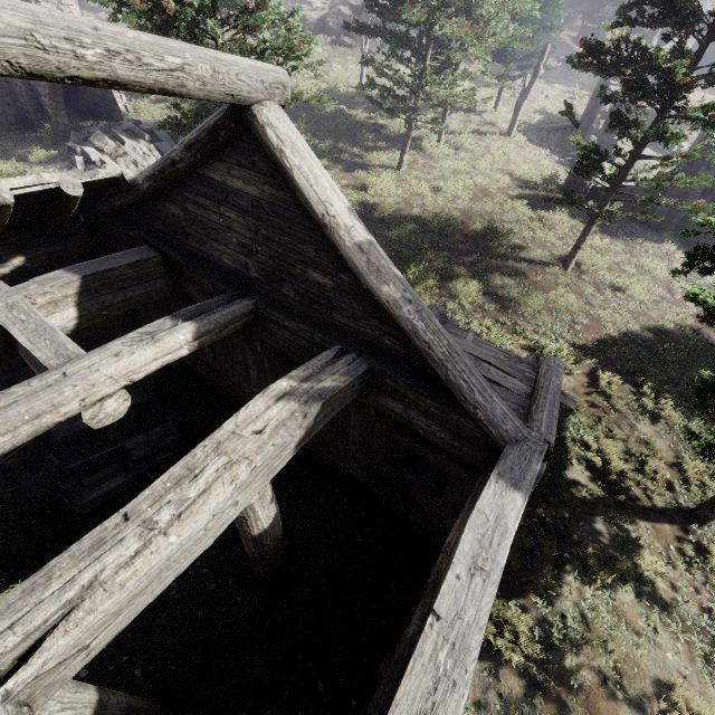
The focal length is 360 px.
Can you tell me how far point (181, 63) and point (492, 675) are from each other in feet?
29.6

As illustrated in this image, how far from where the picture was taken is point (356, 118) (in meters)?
24.6

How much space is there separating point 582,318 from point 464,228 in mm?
6573

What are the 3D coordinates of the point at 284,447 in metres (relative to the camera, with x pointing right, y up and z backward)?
(-0.75, -0.92, -3.67)

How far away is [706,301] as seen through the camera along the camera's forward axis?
304 inches

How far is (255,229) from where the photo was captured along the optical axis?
5020 millimetres

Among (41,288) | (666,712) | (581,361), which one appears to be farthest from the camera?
(581,361)

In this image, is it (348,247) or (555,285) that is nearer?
(348,247)

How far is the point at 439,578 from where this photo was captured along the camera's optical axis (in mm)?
3205

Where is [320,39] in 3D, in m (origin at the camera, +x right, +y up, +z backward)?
(-3.87, 32.90, -37.00)

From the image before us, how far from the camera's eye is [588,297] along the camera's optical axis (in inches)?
548

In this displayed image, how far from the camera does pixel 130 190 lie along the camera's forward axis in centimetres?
587

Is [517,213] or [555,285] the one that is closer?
[555,285]

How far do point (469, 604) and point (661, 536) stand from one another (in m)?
7.99

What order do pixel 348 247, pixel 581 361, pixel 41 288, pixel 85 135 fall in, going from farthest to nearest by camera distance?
pixel 85 135 → pixel 581 361 → pixel 41 288 → pixel 348 247

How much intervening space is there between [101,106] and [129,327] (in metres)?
20.2

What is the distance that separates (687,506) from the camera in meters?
8.24

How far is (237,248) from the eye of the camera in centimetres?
539

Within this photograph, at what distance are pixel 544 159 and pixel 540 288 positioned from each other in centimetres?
1503

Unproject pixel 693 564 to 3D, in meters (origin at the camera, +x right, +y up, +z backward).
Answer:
(7.02, -4.33, -7.48)

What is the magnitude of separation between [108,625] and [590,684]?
709cm

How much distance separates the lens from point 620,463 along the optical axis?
8.68 meters

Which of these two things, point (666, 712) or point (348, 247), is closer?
point (348, 247)
